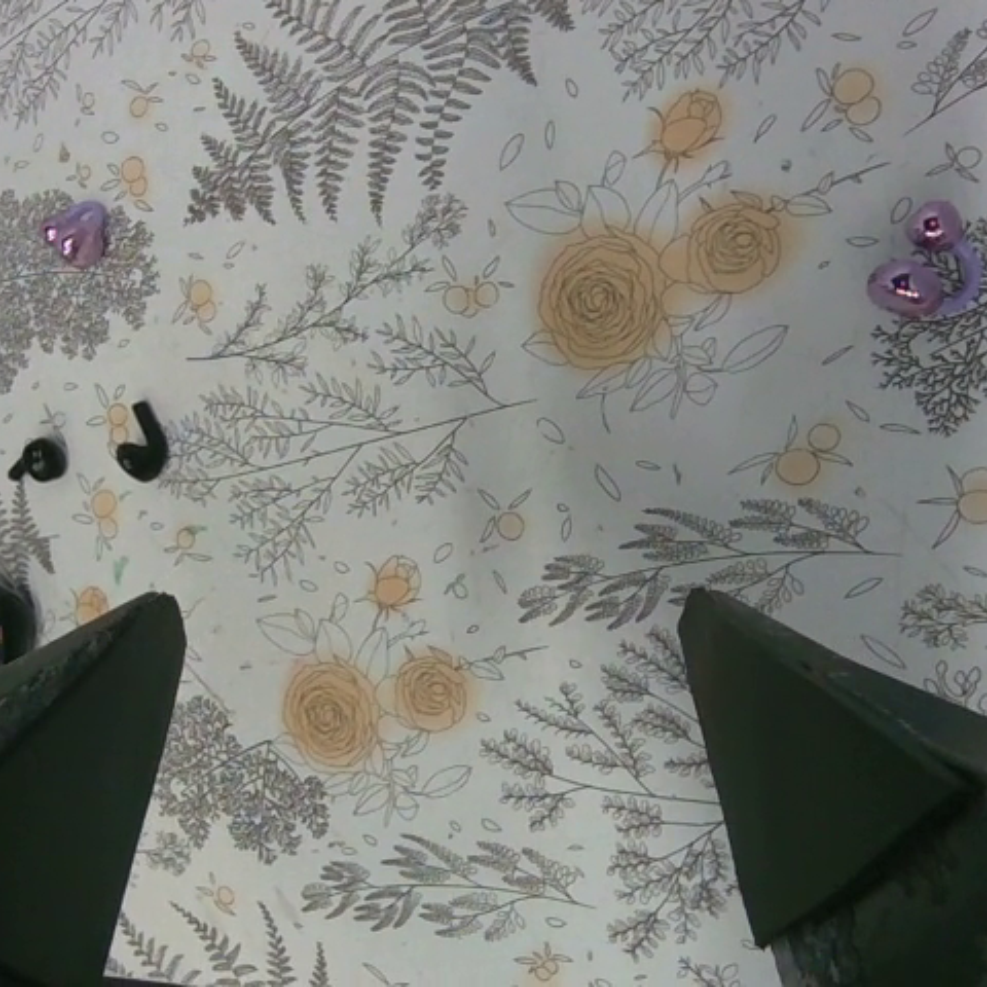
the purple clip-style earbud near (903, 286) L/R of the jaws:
right
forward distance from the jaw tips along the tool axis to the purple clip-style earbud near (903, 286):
11.2 centimetres
